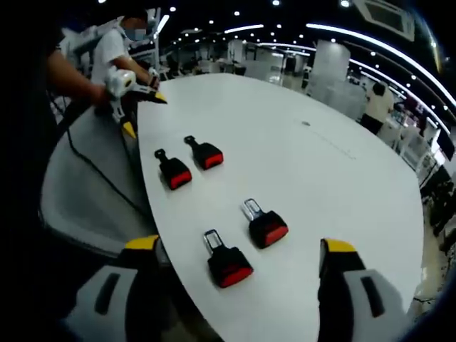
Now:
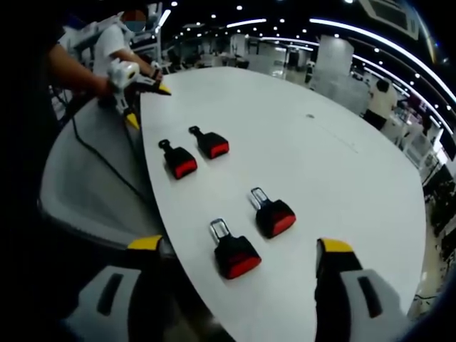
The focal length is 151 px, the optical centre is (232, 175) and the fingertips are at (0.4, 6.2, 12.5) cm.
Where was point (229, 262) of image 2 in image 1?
[223, 272]
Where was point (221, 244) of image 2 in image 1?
[214, 254]
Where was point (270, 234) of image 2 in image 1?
[262, 244]
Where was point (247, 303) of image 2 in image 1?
[240, 310]
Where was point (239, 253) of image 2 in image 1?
[232, 263]
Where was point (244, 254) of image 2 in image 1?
[237, 264]
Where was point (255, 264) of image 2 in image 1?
[248, 274]
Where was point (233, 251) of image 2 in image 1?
[226, 261]
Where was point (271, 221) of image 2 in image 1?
[263, 232]
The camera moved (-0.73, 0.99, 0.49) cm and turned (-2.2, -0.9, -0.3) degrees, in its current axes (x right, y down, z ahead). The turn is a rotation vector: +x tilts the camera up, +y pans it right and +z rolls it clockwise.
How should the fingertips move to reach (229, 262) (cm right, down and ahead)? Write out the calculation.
In image 1: (223, 272)
Lens distortion: too large to triangulate
Estimated depth ≈ 16.4 cm
Right of the camera ≈ -0.3 cm
Down from the camera ≈ 10.7 cm
From the fingertips = (right, down, depth) - fingertips = (-0.3, 10.7, 16.4) - (0.4, 6.2, 12.5) = (-0.7, 4.5, 3.9) cm
Between the fingers? no
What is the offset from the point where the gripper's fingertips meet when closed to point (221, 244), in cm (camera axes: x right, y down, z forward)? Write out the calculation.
In image 1: (214, 254)
Lens distortion: small
Corrected for the turn = (214, 254) rotated by (2.2, 0.9, 0.3) degrees = (216, 247)
Shift in x = 216 - 221 = -5 px, too small to triangulate
Estimated depth ≈ 18.8 cm
Right of the camera ≈ -1.5 cm
Down from the camera ≈ 9.2 cm
From the fingertips = (right, down, depth) - fingertips = (-1.5, 9.2, 18.8) - (0.4, 6.2, 12.5) = (-1.9, 3.0, 6.3) cm
Between the fingers? no
